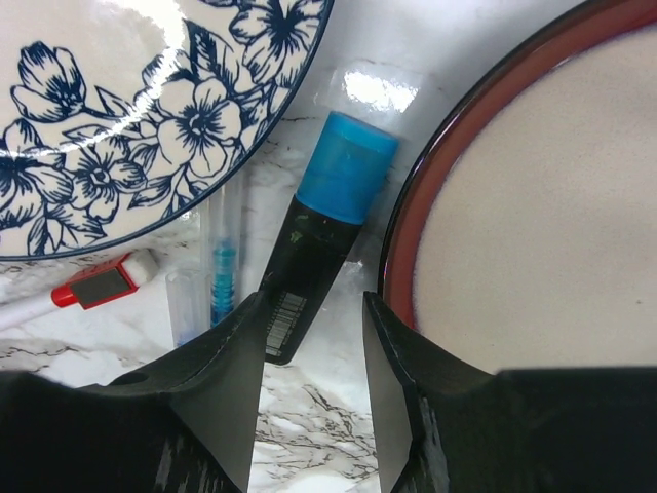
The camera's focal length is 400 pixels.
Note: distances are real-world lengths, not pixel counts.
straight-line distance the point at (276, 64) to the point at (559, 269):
13.4 cm
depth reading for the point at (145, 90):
12.6 cm
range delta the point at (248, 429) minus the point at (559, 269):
-5.1 cm
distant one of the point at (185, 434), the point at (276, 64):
the point at (276, 64)
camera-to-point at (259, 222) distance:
15.7 cm
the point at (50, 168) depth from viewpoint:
13.2 cm
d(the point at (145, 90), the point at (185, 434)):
10.6 cm
